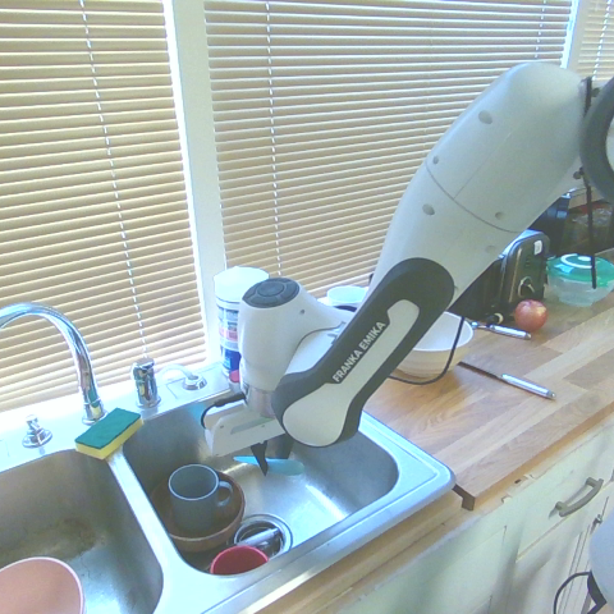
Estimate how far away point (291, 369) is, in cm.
58.1
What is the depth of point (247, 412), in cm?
70.0
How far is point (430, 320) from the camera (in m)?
0.463
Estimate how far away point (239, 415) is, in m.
0.696
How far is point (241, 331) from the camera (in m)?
0.634
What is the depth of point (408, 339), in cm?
47.4
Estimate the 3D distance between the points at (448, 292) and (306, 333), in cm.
20.4
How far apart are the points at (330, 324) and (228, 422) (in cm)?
20.7
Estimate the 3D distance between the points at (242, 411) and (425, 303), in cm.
33.2
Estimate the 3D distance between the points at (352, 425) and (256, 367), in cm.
15.6
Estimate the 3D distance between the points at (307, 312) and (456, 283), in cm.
19.4
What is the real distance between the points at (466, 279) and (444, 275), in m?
0.026
